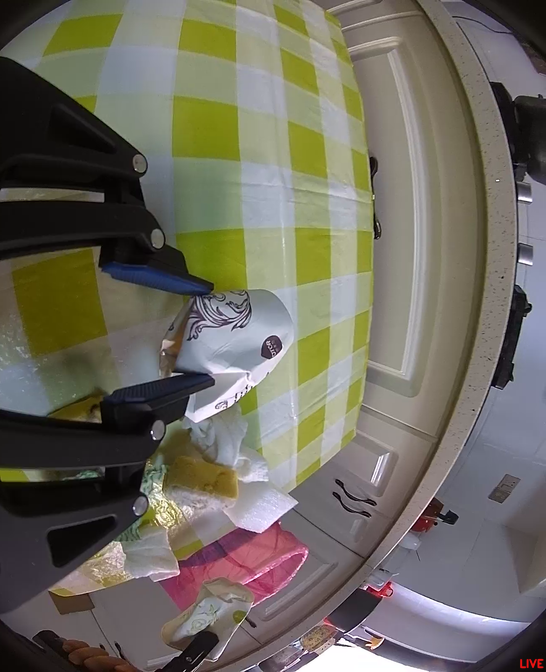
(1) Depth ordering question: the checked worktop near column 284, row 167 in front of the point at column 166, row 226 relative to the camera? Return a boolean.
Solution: False
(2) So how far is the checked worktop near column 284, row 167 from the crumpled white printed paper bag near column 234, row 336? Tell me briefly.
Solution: Best guess: 17.4 centimetres.
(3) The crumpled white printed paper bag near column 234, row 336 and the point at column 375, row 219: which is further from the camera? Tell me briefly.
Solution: The point at column 375, row 219 is the farther one.
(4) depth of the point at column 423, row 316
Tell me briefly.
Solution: Looks like 32.8 centimetres.
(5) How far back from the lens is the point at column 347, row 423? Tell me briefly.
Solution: The point at column 347, row 423 sits about 41.4 centimetres away.
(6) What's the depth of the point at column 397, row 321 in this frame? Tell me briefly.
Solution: I'd say 36.3 centimetres.
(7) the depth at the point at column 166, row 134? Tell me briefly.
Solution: Estimated at 12.9 centimetres.
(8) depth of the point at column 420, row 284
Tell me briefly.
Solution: I'd say 31.9 centimetres.
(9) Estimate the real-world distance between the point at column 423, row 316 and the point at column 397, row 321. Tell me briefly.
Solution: That's roughly 4.5 centimetres.
